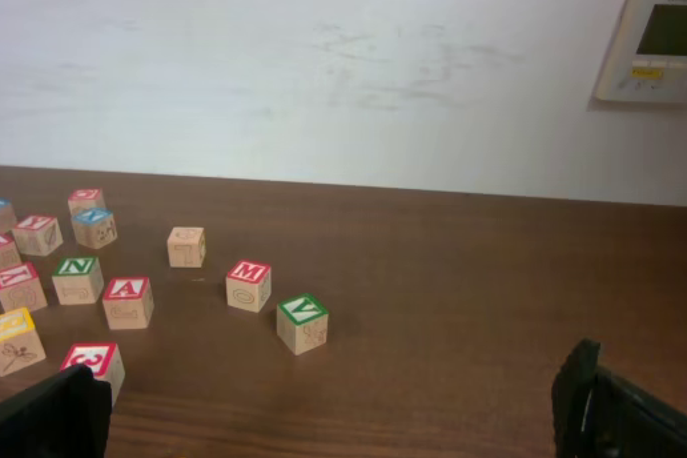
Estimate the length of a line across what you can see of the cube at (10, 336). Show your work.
Physical size ≈ 4.1 cm
Opposite edges: (2, 315), (22, 367)
Apparent size = √((22 - 2)² + (367 - 315)²) = 56 px
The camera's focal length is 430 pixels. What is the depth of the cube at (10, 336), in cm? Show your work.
Depth = focal length × physical size / apparent size = 430 × 4.1 / 56 = 31.5 cm
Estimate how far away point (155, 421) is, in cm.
27.9
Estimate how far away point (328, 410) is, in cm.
29.2
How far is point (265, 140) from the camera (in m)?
0.613
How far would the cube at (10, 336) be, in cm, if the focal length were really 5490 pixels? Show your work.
Depth = focal length × physical size / apparent size = 5490 × 4.1 / 56 = 401.9 cm
